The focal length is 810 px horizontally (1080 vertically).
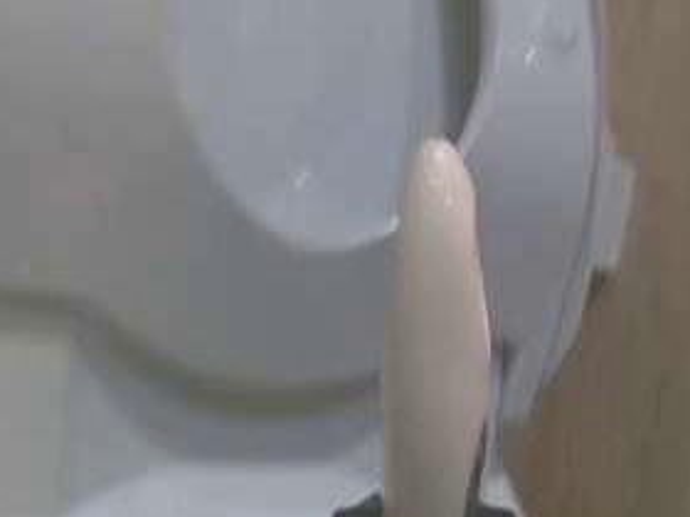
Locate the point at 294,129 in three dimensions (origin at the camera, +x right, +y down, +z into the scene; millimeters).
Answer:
(-29, -57, 479)

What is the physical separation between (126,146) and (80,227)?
0.035m

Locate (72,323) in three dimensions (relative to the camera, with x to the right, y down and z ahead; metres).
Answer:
(-0.129, 0.024, 0.388)

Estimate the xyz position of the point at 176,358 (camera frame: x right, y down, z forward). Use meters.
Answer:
(-0.085, 0.039, 0.413)

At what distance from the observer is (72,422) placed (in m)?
0.398

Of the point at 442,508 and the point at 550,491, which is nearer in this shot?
the point at 442,508

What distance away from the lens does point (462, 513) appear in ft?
0.533

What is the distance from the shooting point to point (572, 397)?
87.1 cm

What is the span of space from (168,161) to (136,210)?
0.023 metres

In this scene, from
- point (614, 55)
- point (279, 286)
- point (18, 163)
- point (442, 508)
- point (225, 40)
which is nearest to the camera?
point (442, 508)

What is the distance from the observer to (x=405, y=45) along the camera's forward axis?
1.670 feet

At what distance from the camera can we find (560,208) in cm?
48.1

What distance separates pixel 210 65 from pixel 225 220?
0.089 m

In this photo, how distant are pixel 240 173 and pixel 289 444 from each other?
121 mm

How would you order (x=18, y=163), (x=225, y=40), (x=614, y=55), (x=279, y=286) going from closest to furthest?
(x=18, y=163) < (x=279, y=286) < (x=225, y=40) < (x=614, y=55)

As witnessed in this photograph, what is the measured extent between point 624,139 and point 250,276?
552mm

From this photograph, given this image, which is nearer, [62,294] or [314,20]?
[62,294]

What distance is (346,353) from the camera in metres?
0.449

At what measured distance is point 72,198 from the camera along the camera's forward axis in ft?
1.194

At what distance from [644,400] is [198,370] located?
0.537 meters

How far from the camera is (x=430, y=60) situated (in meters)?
0.514

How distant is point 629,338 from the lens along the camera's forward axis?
2.670 ft

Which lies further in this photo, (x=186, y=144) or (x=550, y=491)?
(x=550, y=491)
